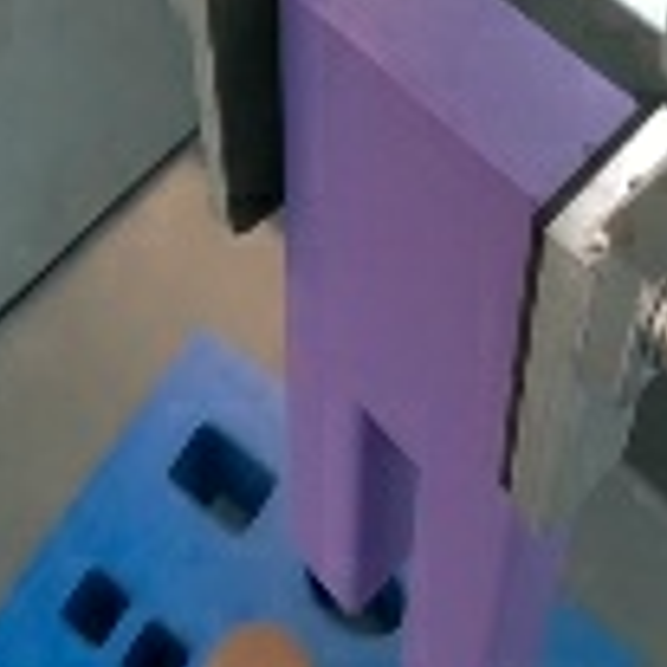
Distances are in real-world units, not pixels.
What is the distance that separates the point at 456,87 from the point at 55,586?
33.9cm

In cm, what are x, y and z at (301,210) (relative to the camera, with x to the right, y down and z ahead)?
(-0.5, -1.4, 16.0)

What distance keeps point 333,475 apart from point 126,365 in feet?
1.21

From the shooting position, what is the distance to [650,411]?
0.48 meters

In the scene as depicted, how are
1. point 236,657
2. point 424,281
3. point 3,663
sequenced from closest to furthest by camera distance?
point 424,281, point 236,657, point 3,663

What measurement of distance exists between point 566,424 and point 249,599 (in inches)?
12.22

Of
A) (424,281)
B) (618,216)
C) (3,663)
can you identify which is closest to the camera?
(618,216)

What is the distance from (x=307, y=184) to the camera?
0.15 meters

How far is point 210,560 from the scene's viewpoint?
426 mm

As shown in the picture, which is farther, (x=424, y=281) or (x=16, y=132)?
(x=16, y=132)

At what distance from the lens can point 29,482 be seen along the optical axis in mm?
504

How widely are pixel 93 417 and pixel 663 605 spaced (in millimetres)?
291

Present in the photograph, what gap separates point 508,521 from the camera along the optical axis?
0.479 feet

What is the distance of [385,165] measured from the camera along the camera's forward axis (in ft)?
0.45

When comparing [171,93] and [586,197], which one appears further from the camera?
[171,93]

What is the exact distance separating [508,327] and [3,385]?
0.45m

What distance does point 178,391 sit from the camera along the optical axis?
18.35 inches

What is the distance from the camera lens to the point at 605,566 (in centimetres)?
47.3

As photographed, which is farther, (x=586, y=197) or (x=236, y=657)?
(x=236, y=657)

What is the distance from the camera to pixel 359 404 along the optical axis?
6.65 inches

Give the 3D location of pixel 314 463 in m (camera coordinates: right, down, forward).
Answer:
(-0.004, 0.018, 0.187)

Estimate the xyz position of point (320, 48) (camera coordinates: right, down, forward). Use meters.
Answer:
(-0.002, -0.028, 0.140)
